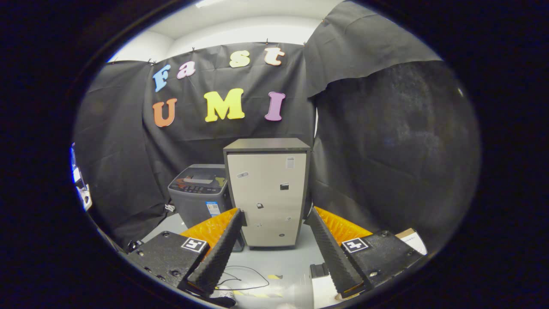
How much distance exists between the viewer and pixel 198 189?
68.3cm

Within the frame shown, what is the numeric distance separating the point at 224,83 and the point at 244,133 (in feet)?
1.862

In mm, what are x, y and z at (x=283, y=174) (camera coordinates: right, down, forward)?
(23, 75, 619)

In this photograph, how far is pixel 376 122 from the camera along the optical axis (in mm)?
480

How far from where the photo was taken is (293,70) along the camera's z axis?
1024 millimetres

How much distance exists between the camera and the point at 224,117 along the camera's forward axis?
1089 mm

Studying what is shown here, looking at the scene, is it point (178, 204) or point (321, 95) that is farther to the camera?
point (321, 95)

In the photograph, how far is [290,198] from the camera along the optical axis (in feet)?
2.202

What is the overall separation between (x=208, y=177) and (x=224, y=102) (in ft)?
2.333

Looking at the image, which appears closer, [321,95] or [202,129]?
[321,95]

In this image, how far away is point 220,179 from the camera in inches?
33.64

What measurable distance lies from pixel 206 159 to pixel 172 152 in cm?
40.1

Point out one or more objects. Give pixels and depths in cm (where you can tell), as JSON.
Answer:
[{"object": "grey top-loading washing machine", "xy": [198, 195], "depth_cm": 63.1}, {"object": "tall beige cabinet", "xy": [267, 195], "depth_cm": 65.9}, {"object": "thin black cable", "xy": [239, 279]}]

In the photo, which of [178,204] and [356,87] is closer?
[356,87]

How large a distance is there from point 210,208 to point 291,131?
0.975 metres

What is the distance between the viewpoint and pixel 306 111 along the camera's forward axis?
1118 millimetres

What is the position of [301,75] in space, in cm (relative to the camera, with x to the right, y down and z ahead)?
(20.8, -87.2, 104.1)

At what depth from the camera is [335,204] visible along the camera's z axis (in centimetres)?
93.0
